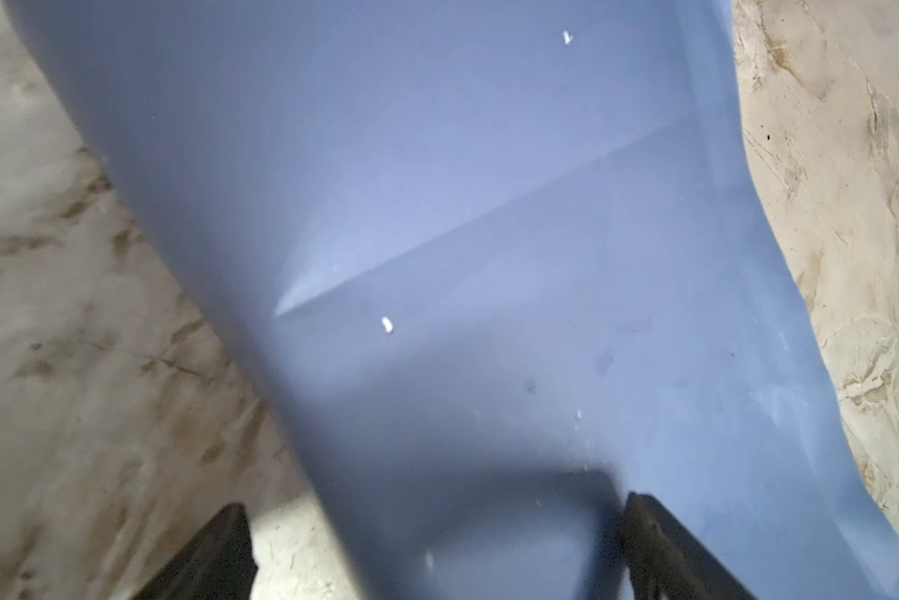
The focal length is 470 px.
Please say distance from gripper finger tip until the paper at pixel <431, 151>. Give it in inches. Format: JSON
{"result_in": 2.8}
